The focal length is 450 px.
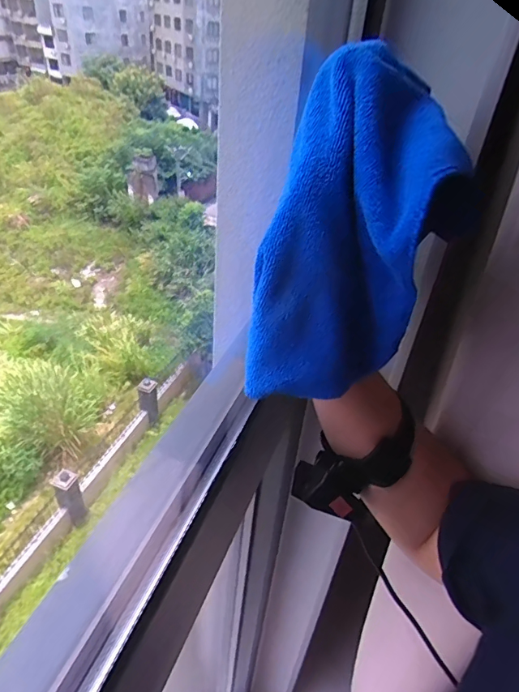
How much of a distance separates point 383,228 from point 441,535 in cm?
28.9

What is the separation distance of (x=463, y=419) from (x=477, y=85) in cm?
26.4

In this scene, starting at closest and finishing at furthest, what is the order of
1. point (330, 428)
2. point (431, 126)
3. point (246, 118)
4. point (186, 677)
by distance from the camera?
point (431, 126), point (330, 428), point (246, 118), point (186, 677)

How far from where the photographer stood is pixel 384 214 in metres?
0.205

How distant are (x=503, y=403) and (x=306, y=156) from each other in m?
0.275

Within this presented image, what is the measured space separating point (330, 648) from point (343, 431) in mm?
1096

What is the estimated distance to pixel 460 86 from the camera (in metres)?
0.348

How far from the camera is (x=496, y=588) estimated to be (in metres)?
0.330

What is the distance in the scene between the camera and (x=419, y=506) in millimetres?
376

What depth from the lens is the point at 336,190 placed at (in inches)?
8.36

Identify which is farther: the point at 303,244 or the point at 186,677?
the point at 186,677

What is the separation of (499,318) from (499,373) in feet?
0.191

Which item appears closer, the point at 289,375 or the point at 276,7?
the point at 289,375

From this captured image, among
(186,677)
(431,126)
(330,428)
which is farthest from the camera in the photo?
(186,677)

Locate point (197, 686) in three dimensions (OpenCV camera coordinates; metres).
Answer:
(-0.158, 0.866, 1.154)

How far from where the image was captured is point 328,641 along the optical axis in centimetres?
116.7

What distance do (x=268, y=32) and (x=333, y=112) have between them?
0.807ft

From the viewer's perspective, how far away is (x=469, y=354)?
36.3 cm

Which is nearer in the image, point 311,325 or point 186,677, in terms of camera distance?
point 311,325

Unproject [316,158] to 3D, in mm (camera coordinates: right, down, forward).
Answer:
(27, -87, 211)

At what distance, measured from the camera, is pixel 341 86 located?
0.223m

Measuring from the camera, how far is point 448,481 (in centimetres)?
37.3

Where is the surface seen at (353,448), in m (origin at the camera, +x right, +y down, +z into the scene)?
(0.072, 0.078, 0.347)
